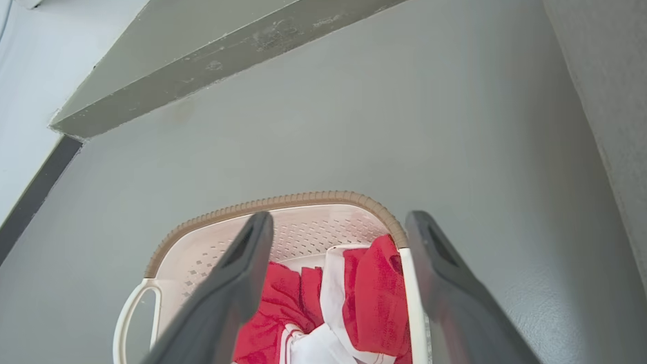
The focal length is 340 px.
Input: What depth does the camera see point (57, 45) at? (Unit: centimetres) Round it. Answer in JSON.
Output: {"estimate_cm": 69}
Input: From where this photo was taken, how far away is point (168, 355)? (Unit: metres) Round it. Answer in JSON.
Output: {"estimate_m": 0.06}
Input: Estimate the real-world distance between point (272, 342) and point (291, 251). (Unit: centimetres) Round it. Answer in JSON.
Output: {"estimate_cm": 10}
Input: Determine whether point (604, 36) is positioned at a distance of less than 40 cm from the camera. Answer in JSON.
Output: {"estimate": true}
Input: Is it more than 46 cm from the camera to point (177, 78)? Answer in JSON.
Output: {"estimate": true}
